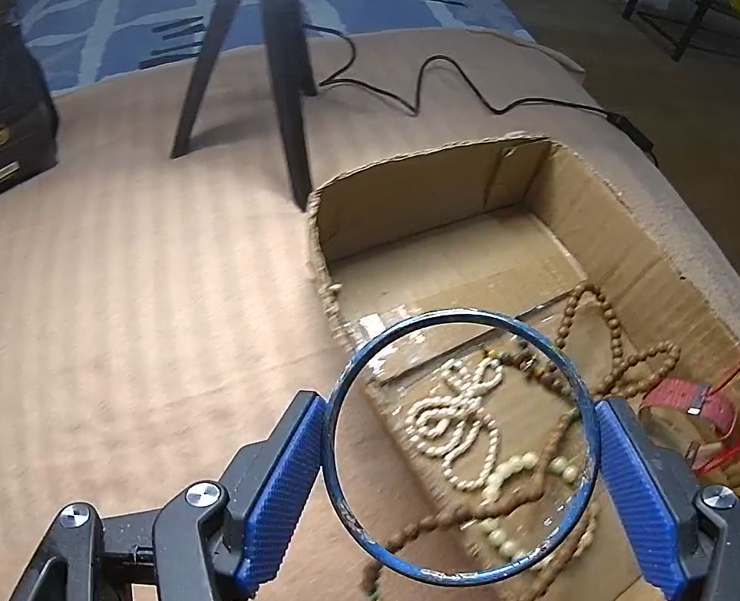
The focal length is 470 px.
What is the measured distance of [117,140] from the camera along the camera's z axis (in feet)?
1.093

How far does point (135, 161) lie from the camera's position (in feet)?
1.055

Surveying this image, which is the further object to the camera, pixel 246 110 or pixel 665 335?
pixel 246 110

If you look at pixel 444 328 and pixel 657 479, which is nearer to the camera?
pixel 657 479

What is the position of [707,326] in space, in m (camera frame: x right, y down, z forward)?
(0.182, 0.016, 0.210)

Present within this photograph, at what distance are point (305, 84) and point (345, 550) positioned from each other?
344 millimetres

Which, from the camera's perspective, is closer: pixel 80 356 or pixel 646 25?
pixel 80 356

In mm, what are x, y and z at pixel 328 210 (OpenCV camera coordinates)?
(-22, -46, 240)

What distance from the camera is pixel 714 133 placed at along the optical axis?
1.035 m

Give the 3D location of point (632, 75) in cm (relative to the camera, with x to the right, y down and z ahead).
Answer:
(76.4, -68.3, 114.4)

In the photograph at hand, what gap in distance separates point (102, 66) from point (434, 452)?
0.505m

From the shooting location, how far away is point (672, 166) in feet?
3.023

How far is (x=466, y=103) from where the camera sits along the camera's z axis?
1.262 feet

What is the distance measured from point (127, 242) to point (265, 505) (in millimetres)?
257

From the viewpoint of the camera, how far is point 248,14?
48.4 centimetres

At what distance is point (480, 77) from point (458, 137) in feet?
0.345

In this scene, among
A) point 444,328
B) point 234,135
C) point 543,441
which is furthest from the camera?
point 234,135

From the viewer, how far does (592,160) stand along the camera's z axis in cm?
36.2

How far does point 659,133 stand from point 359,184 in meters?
1.109

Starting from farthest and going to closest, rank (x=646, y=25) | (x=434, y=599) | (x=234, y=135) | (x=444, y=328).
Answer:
(x=646, y=25)
(x=234, y=135)
(x=444, y=328)
(x=434, y=599)

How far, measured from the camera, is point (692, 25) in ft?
3.770

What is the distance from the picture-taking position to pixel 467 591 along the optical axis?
18.8 cm

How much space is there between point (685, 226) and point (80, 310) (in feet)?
1.507
